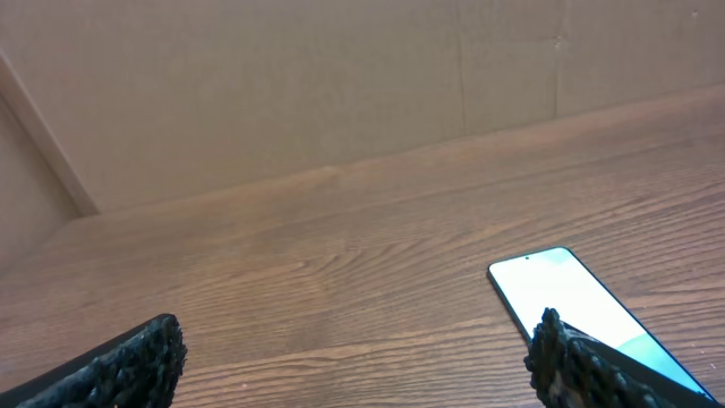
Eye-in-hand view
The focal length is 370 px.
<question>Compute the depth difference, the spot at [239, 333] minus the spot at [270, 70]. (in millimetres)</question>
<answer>Roughly -219 mm</answer>
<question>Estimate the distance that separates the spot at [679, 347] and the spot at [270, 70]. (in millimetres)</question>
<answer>Roughly 562 mm</answer>
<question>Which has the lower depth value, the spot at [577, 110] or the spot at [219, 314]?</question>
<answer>The spot at [219, 314]</answer>
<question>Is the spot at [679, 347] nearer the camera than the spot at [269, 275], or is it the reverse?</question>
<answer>The spot at [679, 347]</answer>
